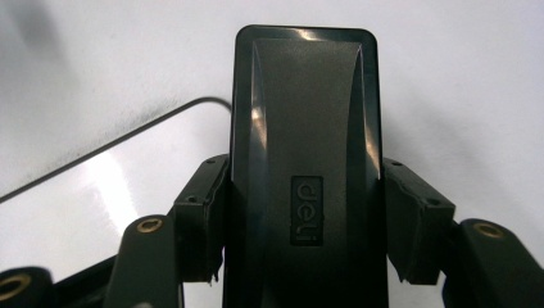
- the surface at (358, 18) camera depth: 19cm.
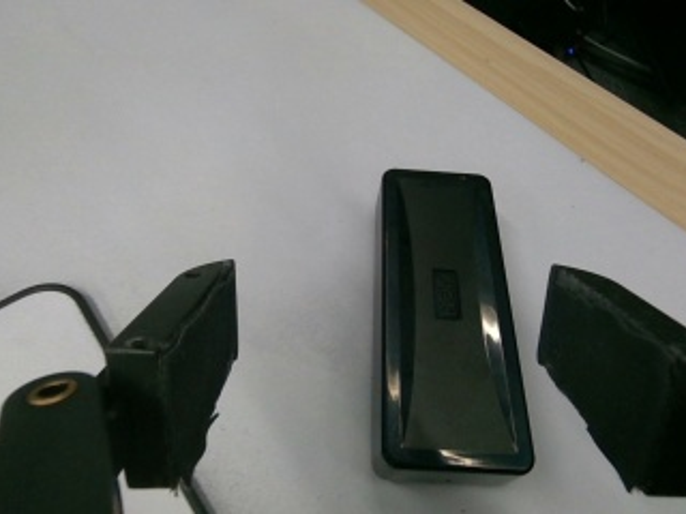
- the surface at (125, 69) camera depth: 28cm.
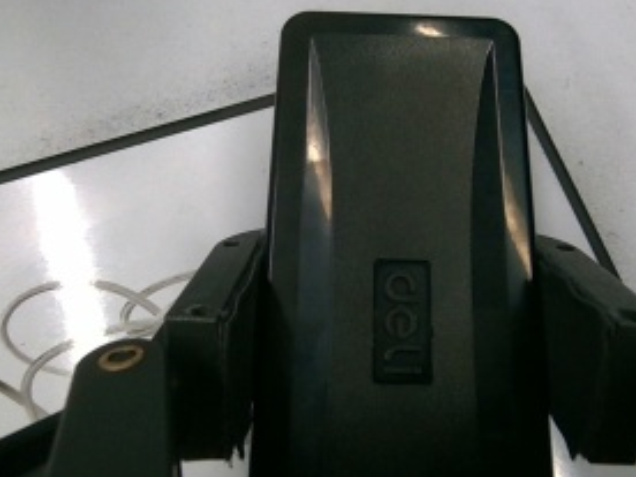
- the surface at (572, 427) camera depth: 7cm.
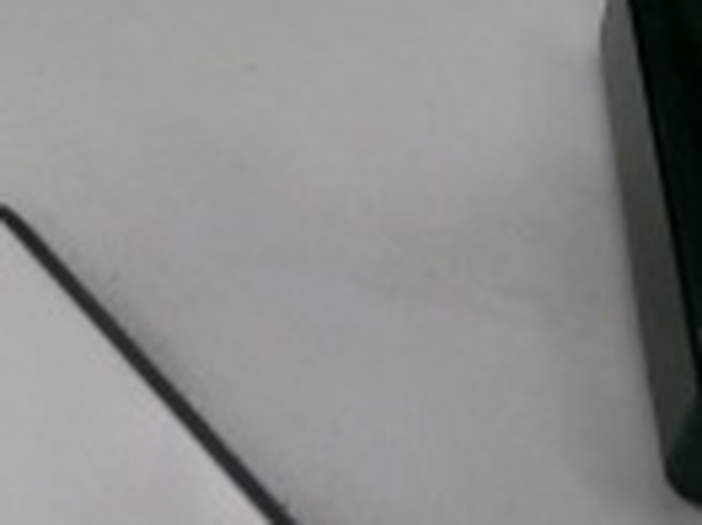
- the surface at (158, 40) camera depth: 28cm.
